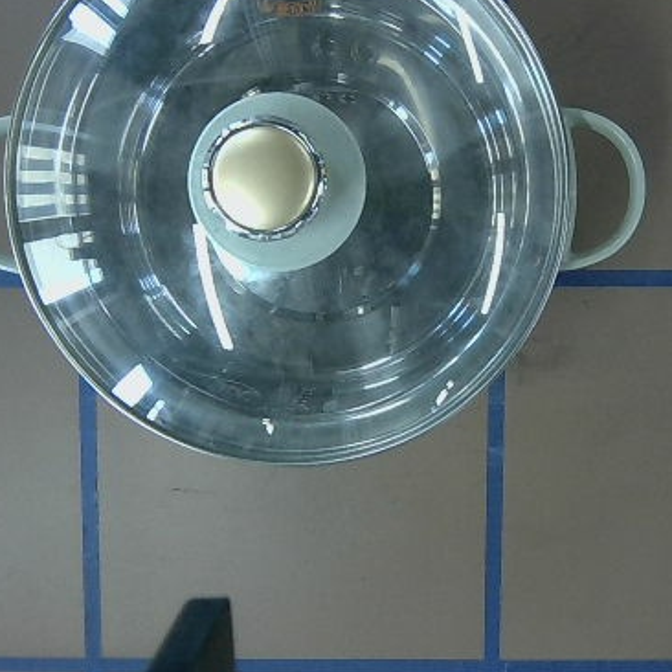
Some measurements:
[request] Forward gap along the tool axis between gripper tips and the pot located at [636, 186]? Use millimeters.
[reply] 214mm
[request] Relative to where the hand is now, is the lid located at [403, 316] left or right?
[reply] left
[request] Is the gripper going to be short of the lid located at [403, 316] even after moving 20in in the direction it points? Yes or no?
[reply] no
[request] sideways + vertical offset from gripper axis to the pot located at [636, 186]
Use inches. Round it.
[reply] 3in to the right and 3in up
